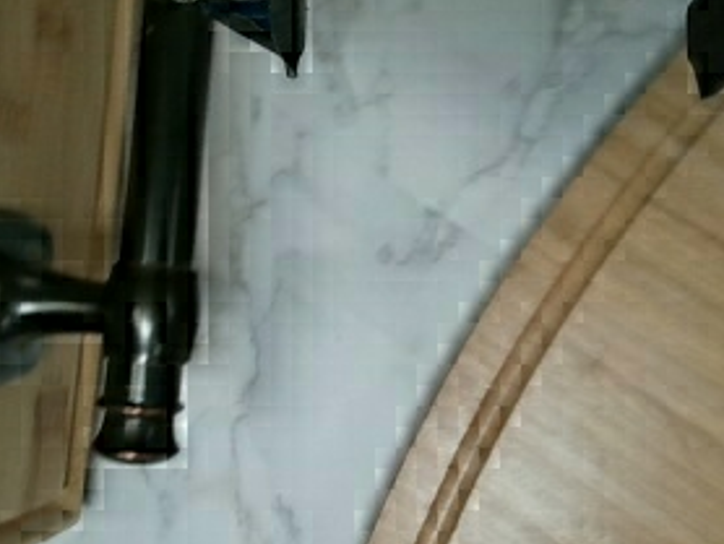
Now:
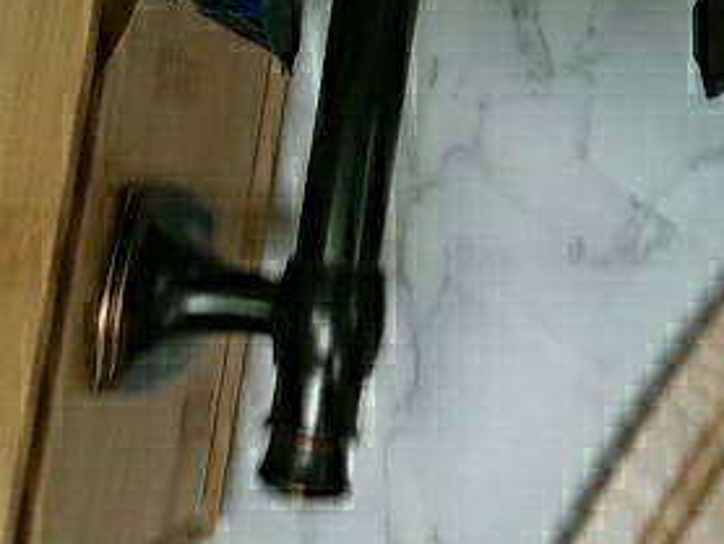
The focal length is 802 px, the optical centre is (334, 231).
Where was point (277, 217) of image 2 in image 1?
hidden
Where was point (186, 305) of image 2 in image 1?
[19, 309]
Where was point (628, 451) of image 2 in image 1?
[430, 414]
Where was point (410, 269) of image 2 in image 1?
[246, 277]
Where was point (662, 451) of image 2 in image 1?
[455, 409]
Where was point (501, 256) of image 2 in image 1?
[322, 262]
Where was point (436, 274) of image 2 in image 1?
[268, 282]
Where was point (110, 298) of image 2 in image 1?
out of view
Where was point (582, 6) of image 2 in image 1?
[377, 46]
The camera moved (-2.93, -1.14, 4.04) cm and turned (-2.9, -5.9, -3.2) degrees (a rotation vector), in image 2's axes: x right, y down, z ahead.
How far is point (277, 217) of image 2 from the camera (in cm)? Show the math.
In image 1: hidden, so can't triangulate
Estimated depth ~ 29.4 cm
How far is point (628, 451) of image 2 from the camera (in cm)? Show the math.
In image 1: (430, 414)
Lens distortion: small
With the camera's turn undone = (430, 414) rotated by (2.9, 5.9, 3.2) degrees = (504, 382)
Disparity in x = 504 - 628 = -124 px
Pixels from centre = 504 - 334 = 170 px
Depth = (focal length * move right - pixels from centre * move ahead) / disparity = (802 * (-2.93) - 170 * 4.04) / (-124) = (-2349.86 - 686.8) / (-124) = -3036.66 / (-124) = 24.5 cm
